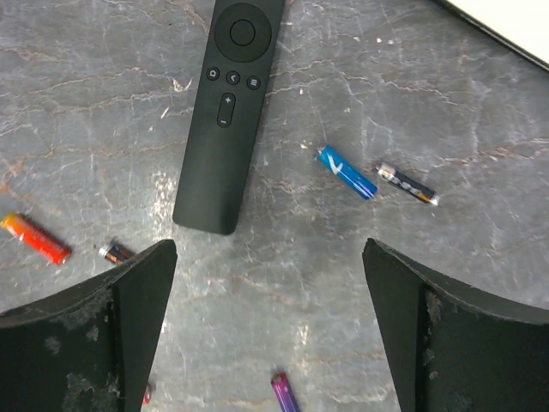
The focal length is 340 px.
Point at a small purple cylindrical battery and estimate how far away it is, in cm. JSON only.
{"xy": [283, 392], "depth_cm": 21.7}
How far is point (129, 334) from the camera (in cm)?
10.3
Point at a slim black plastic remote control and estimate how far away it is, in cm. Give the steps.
Position in the image: (226, 119)
Endpoints: (195, 105), (259, 118)
Size in the image = √((259 - 195)² + (118 - 105)²) = 65 px
Physical size ≈ 3.7 cm
Depth = focal length · physical size / size in the image = 340 · 3.7 / 65 = 19.4 cm
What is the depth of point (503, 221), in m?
0.213
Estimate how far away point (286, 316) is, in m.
0.219
